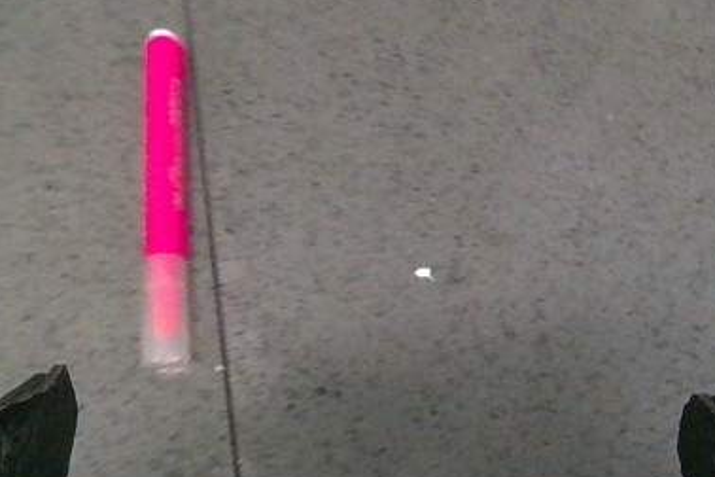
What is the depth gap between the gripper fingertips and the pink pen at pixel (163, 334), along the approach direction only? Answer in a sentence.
Along where the gripper points, the separation between its tips and the pink pen at pixel (163, 334) is 0.127 meters.
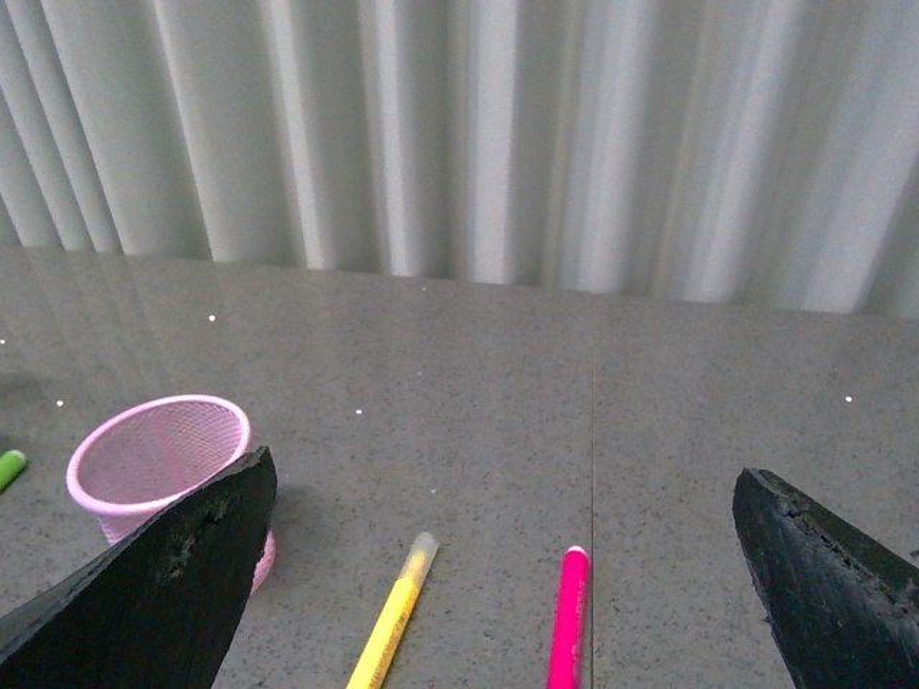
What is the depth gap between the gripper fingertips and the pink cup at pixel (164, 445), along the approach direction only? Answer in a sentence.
Along where the gripper points, the separation between its tips and the pink cup at pixel (164, 445) is 0.190 meters.
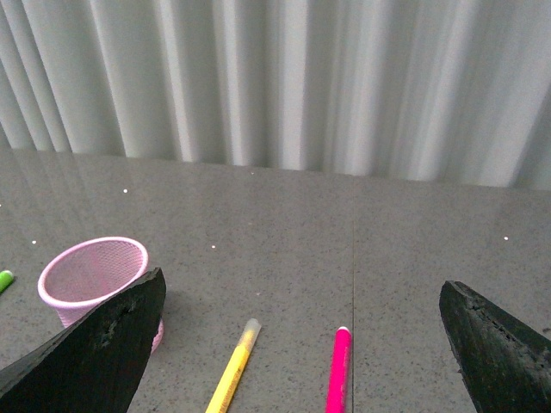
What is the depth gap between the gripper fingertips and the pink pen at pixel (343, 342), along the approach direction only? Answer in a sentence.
Along where the gripper points, the separation between its tips and the pink pen at pixel (343, 342) is 0.152 meters.
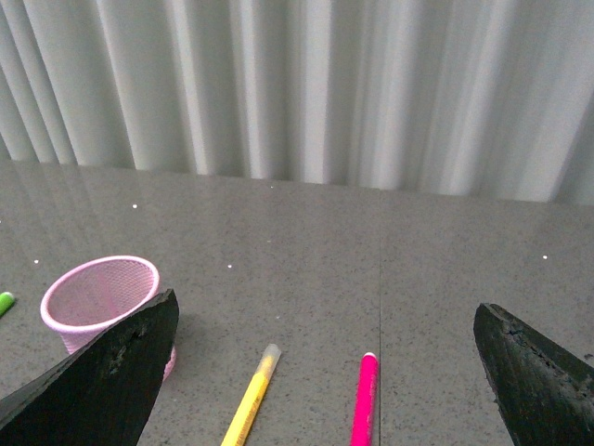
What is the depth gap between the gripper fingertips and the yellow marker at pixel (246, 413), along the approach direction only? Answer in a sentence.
Along where the gripper points, the separation between its tips and the yellow marker at pixel (246, 413) is 0.108 meters.
